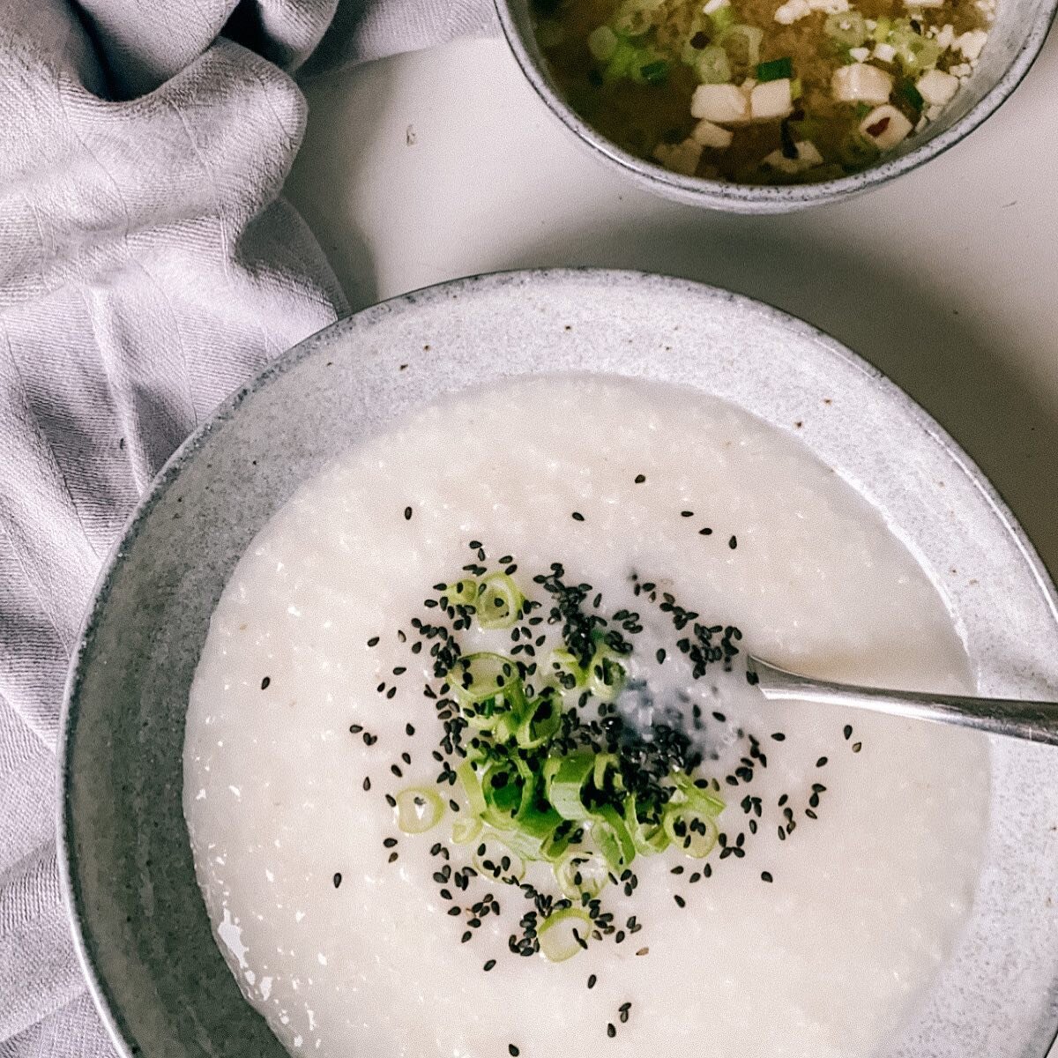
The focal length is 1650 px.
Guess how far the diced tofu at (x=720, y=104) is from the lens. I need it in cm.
Approximately 33.9 cm.

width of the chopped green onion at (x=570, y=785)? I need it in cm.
Close to 0.8 cm.

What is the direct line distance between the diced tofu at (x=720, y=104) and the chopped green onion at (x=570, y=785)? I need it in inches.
~5.6 in

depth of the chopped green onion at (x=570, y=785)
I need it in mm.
333 mm, roughly.

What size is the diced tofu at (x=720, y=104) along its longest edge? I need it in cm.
It's about 1.2 cm long.

